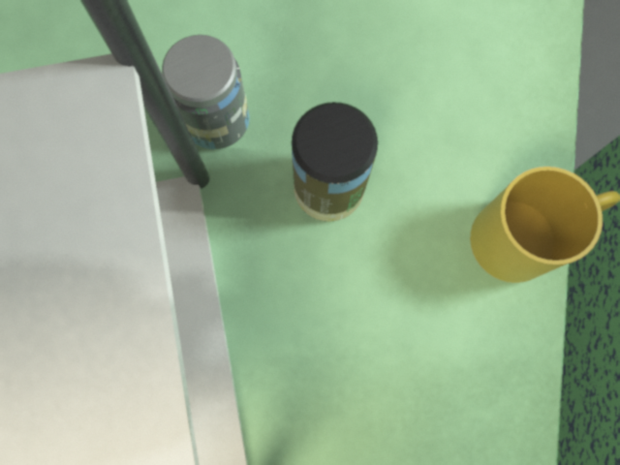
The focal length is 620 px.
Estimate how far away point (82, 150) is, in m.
0.343
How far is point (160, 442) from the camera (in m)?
0.308
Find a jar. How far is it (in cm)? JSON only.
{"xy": [207, 90], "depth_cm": 49.1}
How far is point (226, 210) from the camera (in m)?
0.578
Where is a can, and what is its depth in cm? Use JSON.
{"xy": [332, 159], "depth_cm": 46.2}
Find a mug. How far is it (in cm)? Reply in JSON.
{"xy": [539, 225], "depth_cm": 57.3}
